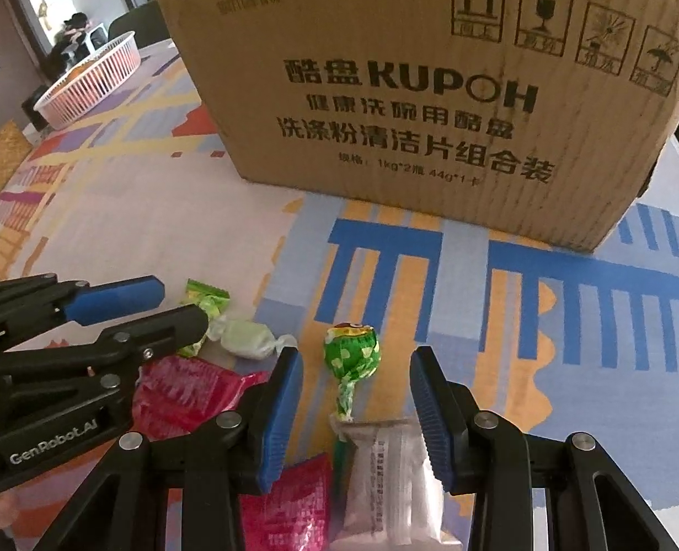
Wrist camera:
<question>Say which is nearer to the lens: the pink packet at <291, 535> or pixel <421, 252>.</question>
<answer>pink packet at <291, 535></answer>
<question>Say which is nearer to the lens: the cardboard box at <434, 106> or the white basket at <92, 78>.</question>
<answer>cardboard box</answer>
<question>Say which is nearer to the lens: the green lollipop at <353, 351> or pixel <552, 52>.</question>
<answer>pixel <552, 52></answer>
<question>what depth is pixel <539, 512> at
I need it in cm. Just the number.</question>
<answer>9.8</answer>
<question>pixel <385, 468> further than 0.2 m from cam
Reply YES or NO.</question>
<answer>NO</answer>
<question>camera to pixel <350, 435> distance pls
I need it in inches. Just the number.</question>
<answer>4.6</answer>
